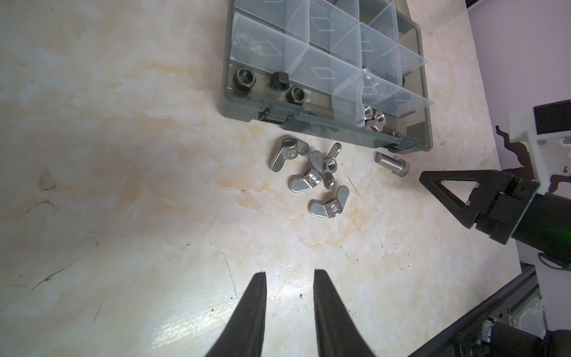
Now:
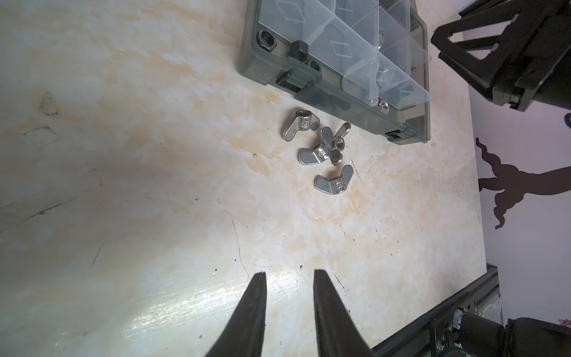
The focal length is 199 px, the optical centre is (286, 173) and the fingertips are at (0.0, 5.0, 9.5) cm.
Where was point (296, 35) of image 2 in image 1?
[275, 67]
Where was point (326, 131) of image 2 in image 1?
[315, 156]
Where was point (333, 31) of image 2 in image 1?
[311, 59]
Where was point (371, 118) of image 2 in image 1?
[362, 136]
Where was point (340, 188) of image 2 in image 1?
[336, 211]
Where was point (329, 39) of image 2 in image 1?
[309, 66]
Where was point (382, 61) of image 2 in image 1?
[368, 77]
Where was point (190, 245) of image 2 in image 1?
[185, 289]
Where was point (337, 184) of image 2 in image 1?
[332, 207]
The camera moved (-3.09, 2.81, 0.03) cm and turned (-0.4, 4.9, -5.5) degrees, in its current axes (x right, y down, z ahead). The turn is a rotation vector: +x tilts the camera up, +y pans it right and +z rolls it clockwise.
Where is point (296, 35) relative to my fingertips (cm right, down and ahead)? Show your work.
Match in image 1: (275, 67)
Lens distortion: small
Corrected for the turn = (275, 67) rotated by (0.4, -4.9, 5.5) degrees = (268, 63)
Parallax in x = 268 - 296 = -28 px
Pixels from centre = 268 - 286 = -18 px
Depth = (focal length · move right - pixels from centre · move ahead) / parallax = (199 · (-3.09) - (-18) · 0.03) / (-28) = (-614.91 - (-0.54)) / (-28) = -614.37 / (-28) = 21.9 cm
Right of the camera ≈ 1.1 cm
Down from the camera ≈ -14.1 cm
From the fingertips = (right, down, depth) - fingertips = (1.1, -14.1, 21.9) - (0.0, 5.0, 9.5) = (1.1, -19.1, 12.4) cm
Between the fingers? no
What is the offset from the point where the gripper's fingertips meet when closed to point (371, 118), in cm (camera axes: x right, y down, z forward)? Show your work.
Match in image 1: (362, 136)
Lens distortion: small
Corrected for the turn = (362, 136) rotated by (0.4, -4.9, 5.5) degrees = (346, 142)
Parallax in x = 346 - 371 = -25 px
Pixels from centre = 346 - 286 = 60 px
Depth = (focal length · move right - pixels from centre · move ahead) / parallax = (199 · (-3.09) - 60 · 0.03) / (-25) = (-614.91 - 1.8) / (-25) = -616.71 / (-25) = 24.7 cm
Right of the camera ≈ 10.5 cm
Down from the camera ≈ -6.4 cm
From the fingertips = (right, down, depth) - fingertips = (10.5, -6.4, 24.7) - (0.0, 5.0, 9.5) = (10.5, -11.4, 15.2) cm
Between the fingers? no
